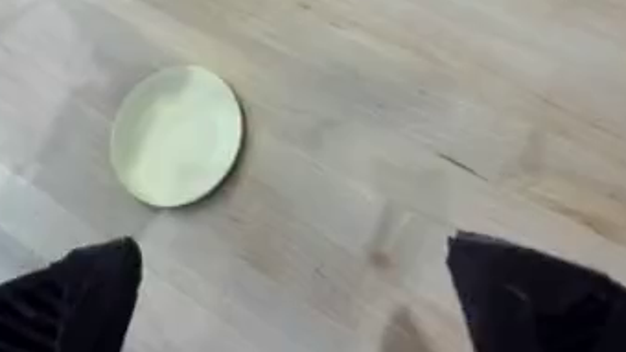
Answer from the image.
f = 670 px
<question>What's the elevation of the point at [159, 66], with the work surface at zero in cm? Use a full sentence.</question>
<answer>Measured up from the work surface, the point at [159, 66] is at 0.0 centimetres.</answer>
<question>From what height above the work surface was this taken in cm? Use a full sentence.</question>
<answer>The lens's height over the work surface is 45.8 centimetres.</answer>
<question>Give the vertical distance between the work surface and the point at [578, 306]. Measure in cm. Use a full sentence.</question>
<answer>Relative to the work surface, the height of the point at [578, 306] is 33.8 centimetres.</answer>
